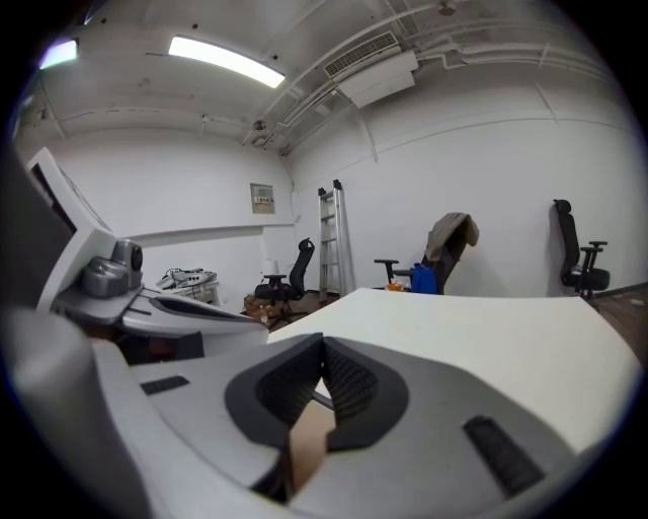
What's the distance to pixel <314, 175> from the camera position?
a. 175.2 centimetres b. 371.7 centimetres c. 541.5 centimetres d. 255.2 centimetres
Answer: d
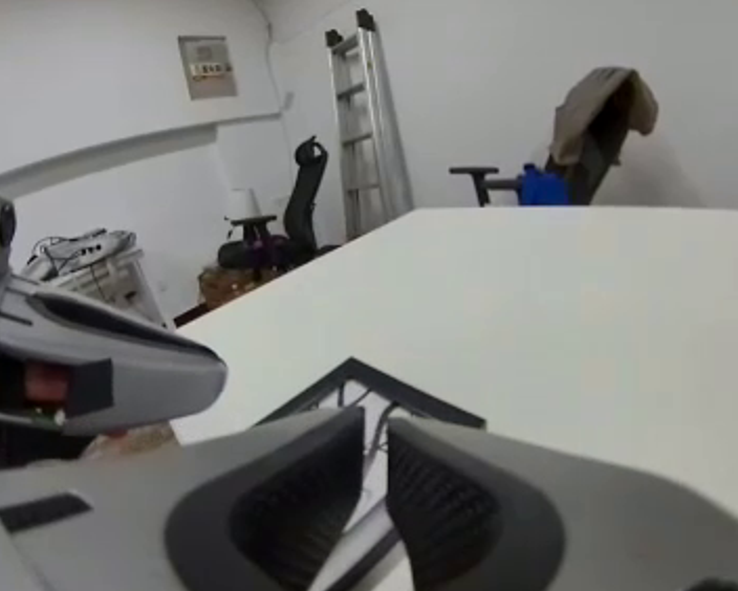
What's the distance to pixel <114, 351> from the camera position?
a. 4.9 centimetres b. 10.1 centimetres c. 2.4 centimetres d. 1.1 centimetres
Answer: b
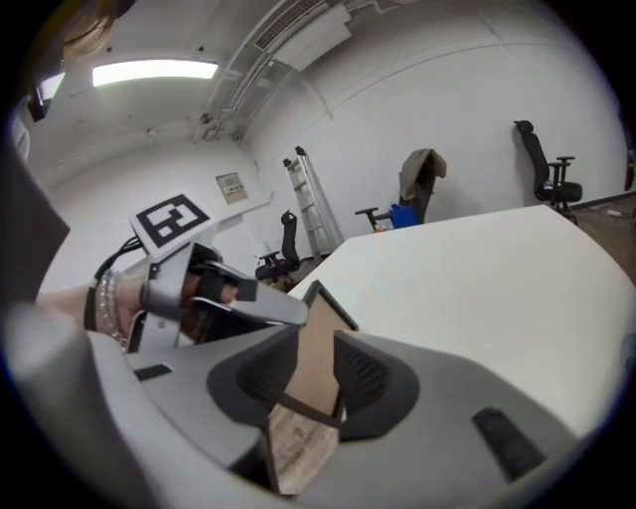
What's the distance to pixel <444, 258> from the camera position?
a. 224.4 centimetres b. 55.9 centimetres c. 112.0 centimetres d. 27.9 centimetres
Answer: d
